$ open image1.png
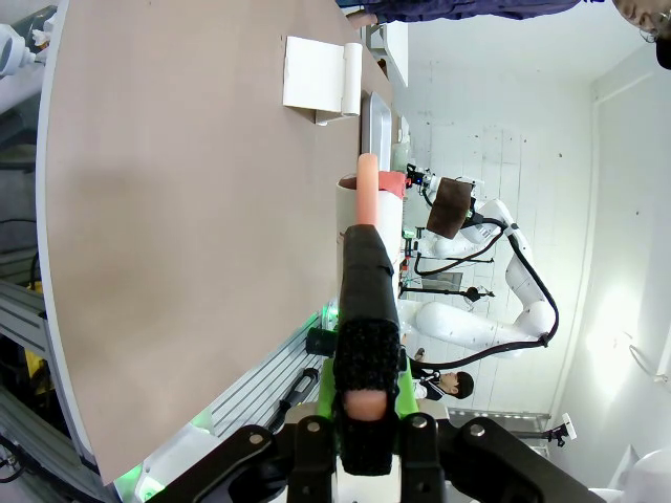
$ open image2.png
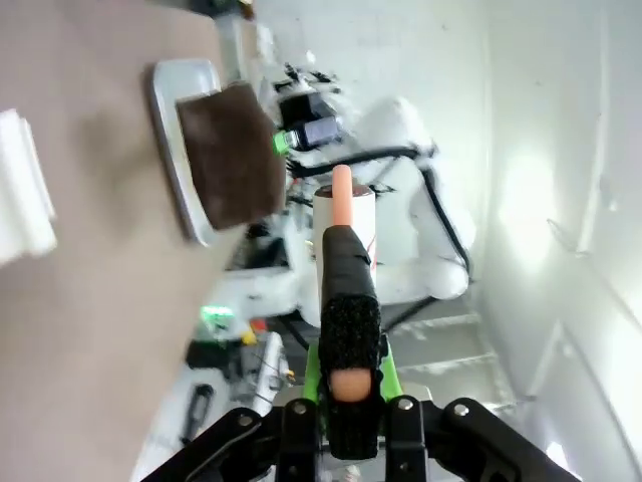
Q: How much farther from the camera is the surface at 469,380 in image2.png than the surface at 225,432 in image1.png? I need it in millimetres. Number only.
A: 2551
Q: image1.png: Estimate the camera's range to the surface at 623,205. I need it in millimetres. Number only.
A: 2524
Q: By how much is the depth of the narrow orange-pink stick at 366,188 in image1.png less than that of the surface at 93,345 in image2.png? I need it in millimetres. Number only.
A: 170
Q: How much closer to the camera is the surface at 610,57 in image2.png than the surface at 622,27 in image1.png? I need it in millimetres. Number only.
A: 515
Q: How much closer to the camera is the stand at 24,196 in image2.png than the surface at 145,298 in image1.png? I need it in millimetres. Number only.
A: 82
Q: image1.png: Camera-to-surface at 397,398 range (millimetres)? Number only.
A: 112
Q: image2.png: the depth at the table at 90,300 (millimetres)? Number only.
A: 369
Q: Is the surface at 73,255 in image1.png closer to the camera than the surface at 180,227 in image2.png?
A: Yes
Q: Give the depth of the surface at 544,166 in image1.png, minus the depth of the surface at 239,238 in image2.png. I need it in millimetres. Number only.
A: 2410
